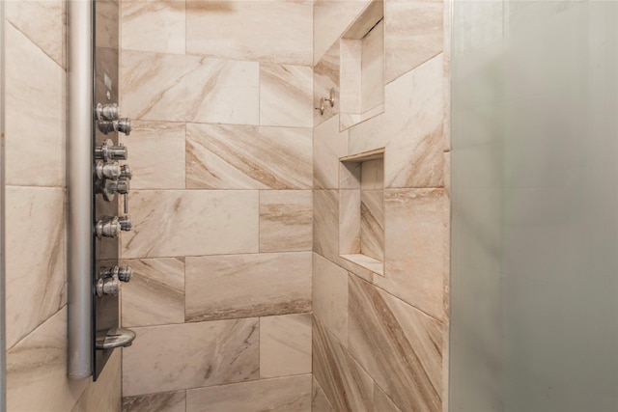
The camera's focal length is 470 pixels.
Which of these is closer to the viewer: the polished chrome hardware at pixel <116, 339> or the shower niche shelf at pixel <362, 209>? the polished chrome hardware
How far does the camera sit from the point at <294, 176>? 198.5 cm
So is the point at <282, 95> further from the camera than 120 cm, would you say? yes
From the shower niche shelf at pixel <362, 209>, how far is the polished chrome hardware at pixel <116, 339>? 91.9 cm
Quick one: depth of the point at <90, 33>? 105.9 cm
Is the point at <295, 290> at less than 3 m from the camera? yes
